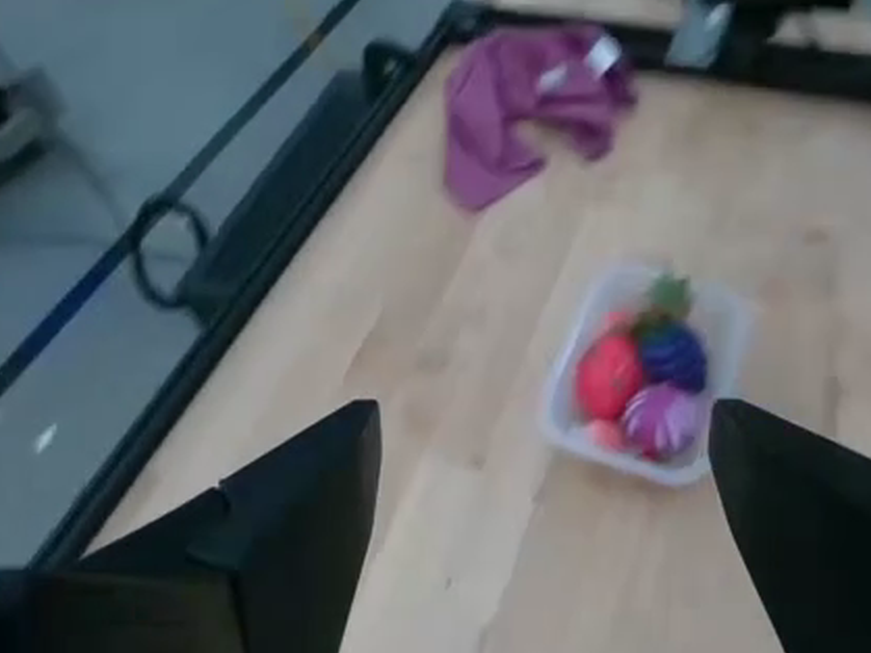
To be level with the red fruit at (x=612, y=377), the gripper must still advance 35.3 centimetres.
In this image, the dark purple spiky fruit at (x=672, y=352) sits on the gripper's right.
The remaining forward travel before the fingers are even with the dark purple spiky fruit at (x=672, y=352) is 35.9 centimetres.
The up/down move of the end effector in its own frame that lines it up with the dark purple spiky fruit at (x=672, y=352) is 13.7 centimetres down.
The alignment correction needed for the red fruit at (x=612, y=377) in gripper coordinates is 7.8 centimetres right and 15.4 centimetres down.
